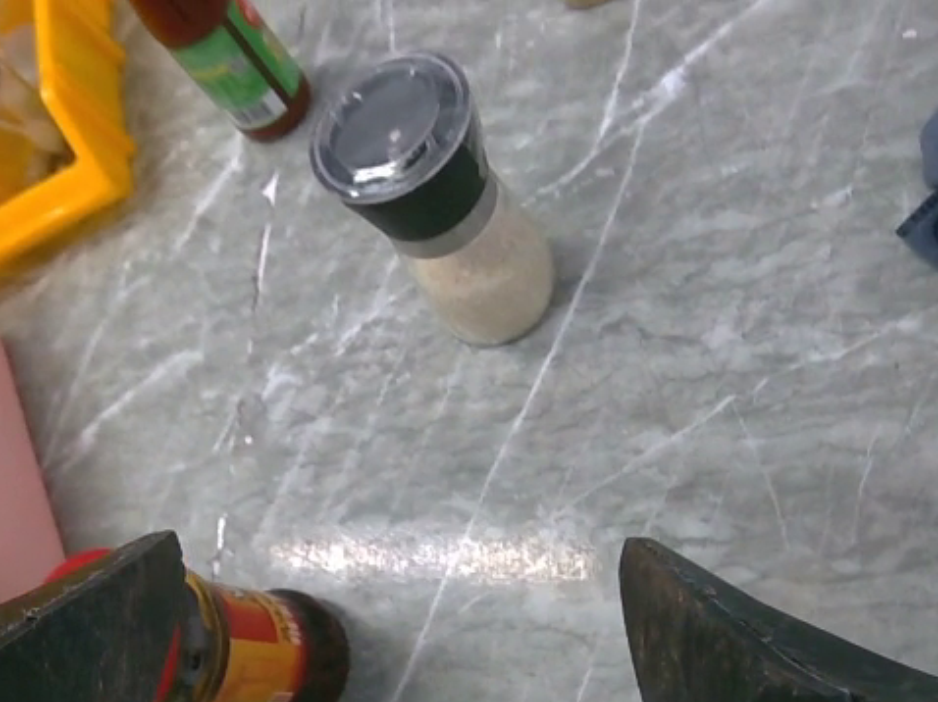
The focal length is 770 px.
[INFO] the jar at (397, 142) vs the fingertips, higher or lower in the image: Higher.
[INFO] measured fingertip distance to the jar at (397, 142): 173 mm.
